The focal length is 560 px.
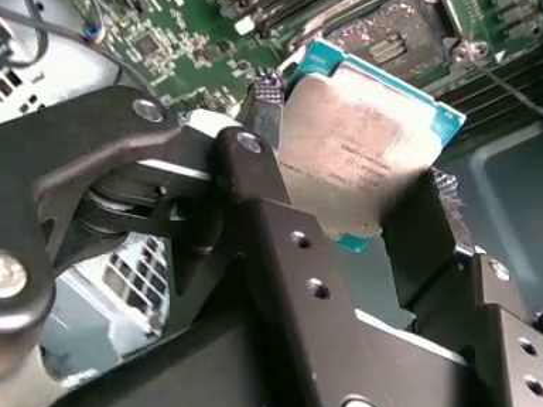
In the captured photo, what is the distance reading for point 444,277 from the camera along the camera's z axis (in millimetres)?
125

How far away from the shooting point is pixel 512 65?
325 mm

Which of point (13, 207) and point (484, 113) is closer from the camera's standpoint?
point (13, 207)

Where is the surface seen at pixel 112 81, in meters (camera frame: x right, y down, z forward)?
(-0.101, -0.078, 0.360)

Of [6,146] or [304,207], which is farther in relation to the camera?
[304,207]

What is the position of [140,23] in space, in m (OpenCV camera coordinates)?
(-0.075, -0.104, 0.325)

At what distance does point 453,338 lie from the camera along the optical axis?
10.5 centimetres

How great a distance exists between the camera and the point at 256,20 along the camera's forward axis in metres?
0.309

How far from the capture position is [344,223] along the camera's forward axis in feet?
0.508

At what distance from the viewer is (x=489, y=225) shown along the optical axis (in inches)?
12.15

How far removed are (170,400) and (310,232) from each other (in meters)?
0.037

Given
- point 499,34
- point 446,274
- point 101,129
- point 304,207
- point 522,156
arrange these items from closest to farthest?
point 101,129 < point 446,274 < point 304,207 < point 499,34 < point 522,156

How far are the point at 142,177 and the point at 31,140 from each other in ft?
0.079

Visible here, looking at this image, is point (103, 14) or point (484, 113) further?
point (484, 113)

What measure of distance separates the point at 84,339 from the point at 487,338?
1.020 feet

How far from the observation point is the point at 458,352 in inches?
3.91

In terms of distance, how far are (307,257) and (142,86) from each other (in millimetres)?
287

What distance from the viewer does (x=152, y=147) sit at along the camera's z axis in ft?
0.332

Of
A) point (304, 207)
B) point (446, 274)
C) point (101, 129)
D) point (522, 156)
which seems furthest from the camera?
point (522, 156)

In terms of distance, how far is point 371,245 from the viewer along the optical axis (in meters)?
0.351

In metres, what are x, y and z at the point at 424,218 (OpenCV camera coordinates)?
(0.039, 0.004, 0.139)

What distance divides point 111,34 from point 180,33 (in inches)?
1.59
